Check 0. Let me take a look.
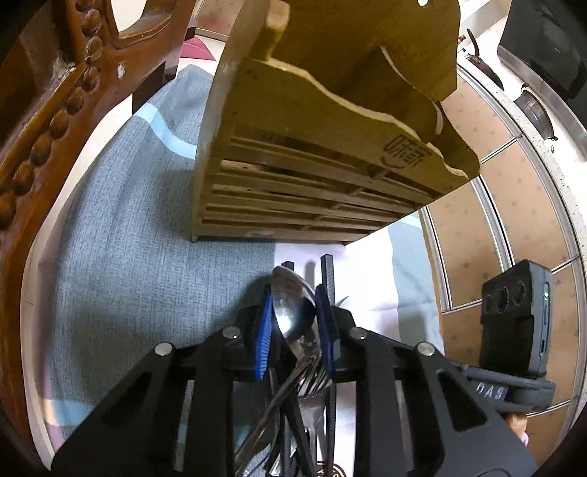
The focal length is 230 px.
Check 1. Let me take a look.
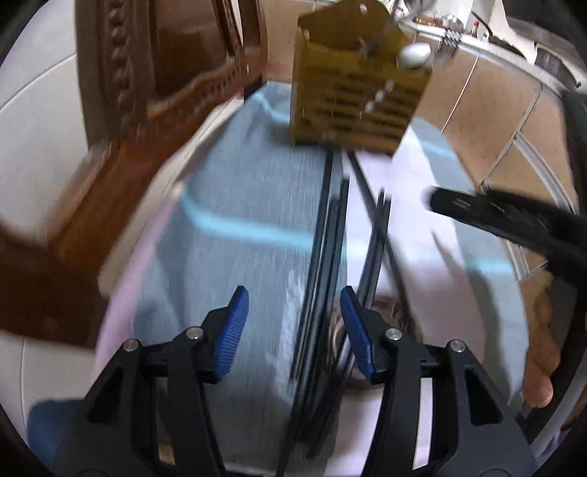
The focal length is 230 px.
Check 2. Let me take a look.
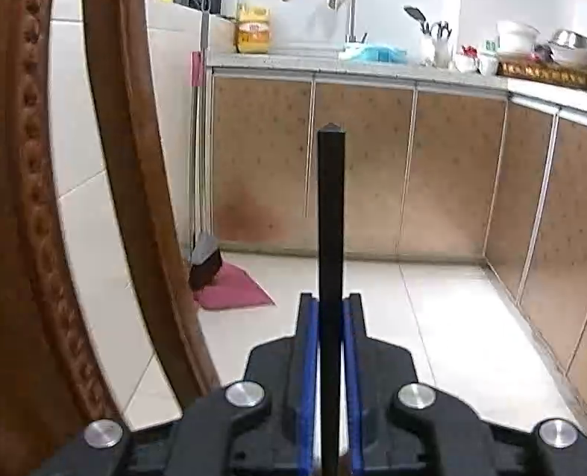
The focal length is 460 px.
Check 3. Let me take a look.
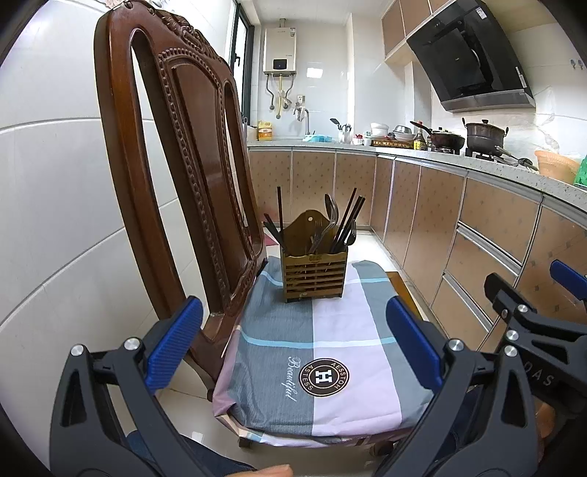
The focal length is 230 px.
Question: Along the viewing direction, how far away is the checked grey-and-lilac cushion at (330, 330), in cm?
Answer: It's about 42.1 cm away.

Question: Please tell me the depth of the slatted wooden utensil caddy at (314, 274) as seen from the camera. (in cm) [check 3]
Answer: It's roughly 48.7 cm from the lens.

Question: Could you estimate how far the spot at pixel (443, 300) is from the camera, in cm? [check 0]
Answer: Approximately 57.6 cm.

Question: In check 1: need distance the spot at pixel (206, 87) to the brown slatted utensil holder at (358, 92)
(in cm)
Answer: Roughly 15.1 cm.

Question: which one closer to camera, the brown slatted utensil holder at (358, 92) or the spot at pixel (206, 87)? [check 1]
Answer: It's the spot at pixel (206, 87).

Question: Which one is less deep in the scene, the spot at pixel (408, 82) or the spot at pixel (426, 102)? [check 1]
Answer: The spot at pixel (408, 82) is nearer the lens.

